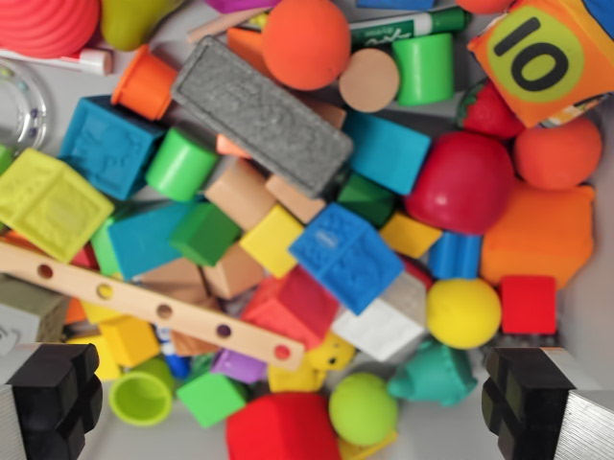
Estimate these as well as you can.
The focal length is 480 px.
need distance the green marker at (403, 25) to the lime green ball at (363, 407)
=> The actual distance between the green marker at (403, 25) and the lime green ball at (363, 407) is close to 12.6 in.
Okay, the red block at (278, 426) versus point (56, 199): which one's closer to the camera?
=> Between the red block at (278, 426) and point (56, 199), the one closer to the camera is point (56, 199).
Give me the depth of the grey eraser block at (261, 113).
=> The grey eraser block at (261, 113) is at a depth of 13.4 in.
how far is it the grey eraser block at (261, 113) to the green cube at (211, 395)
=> The direct distance between the grey eraser block at (261, 113) and the green cube at (211, 395) works out to 10.3 in.
